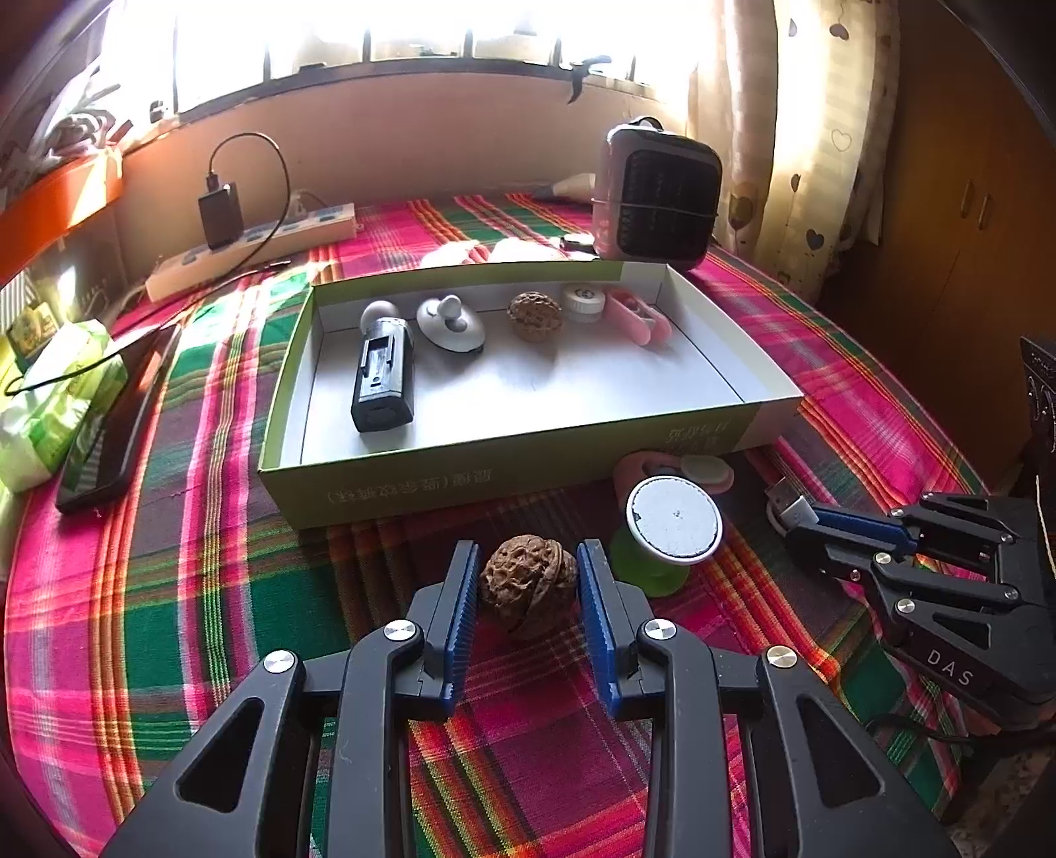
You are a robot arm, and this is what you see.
the walnut at pixel x=529, y=579 aperture needed: 28 mm
depth reading for the walnut at pixel x=529, y=579: 104 mm
farther of the green cardboard box and the white round gadget at pixel x=672, y=517: the green cardboard box
the white round gadget at pixel x=672, y=517–the walnut at pixel x=529, y=579 distance: 52 mm
